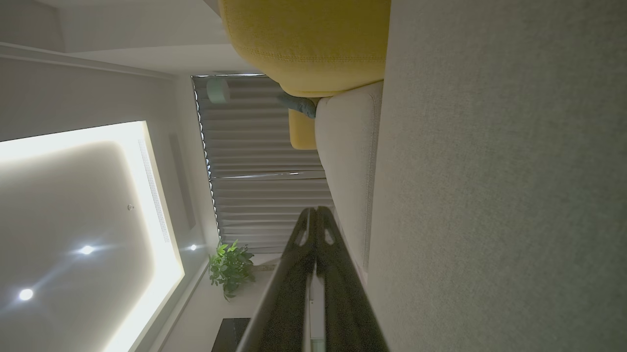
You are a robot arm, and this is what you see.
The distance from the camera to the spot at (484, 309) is 16 cm.
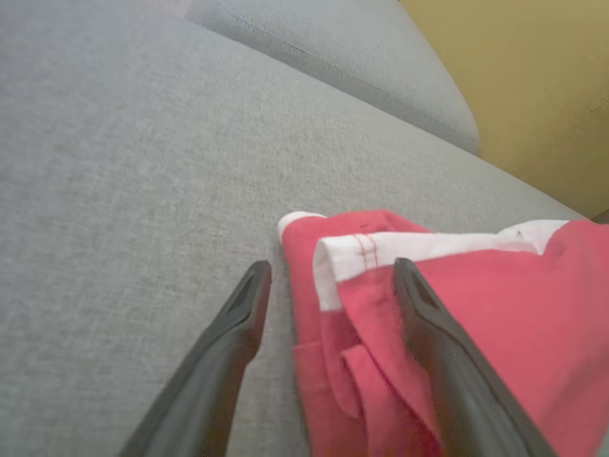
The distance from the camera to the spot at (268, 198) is 17 cm.
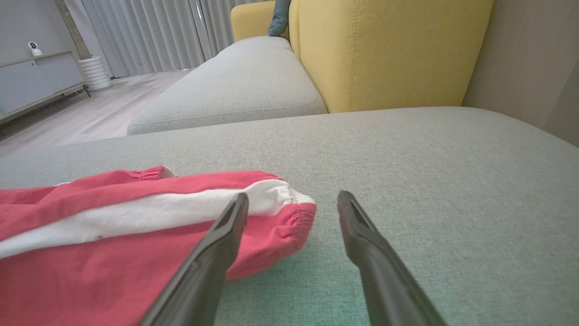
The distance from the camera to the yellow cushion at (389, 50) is 45 cm.
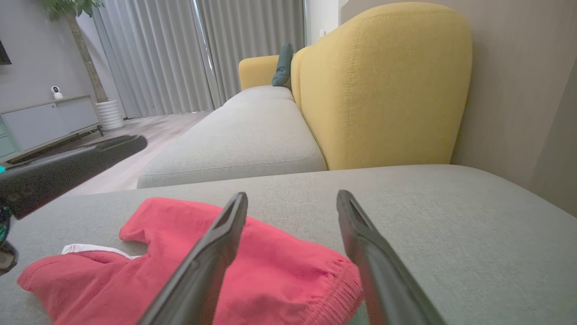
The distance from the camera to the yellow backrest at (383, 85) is 48 cm.
